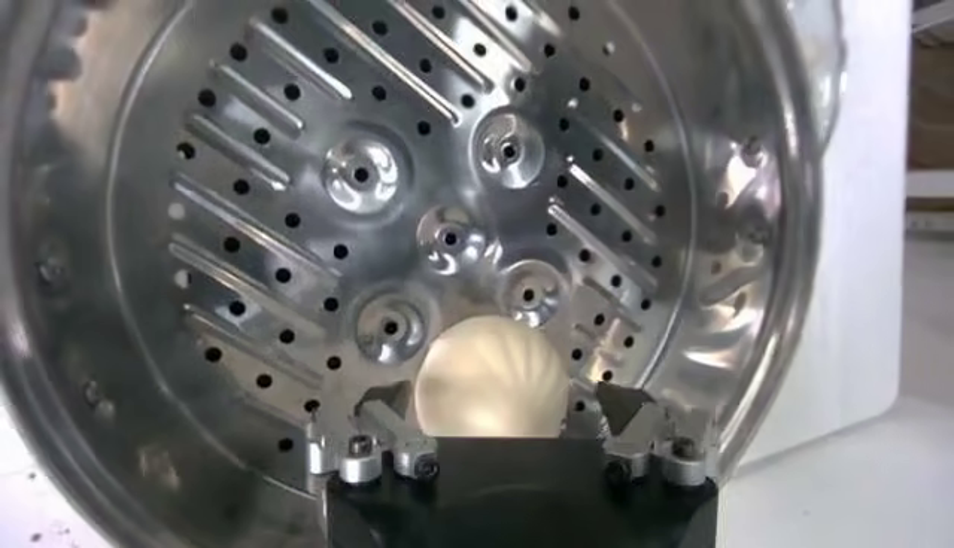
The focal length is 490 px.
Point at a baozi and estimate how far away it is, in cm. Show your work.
Location: (491, 380)
Opposite edges: (418, 376), (565, 376)
Span in pixels = 565 - 418 = 147 px
Physical span ≈ 7.4 cm
Depth = focal length · physical span / span in pixels = 490 · 7.4 / 147 = 24.7 cm
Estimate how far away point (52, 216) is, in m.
0.157
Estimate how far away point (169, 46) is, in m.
0.184
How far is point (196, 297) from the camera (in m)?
0.206
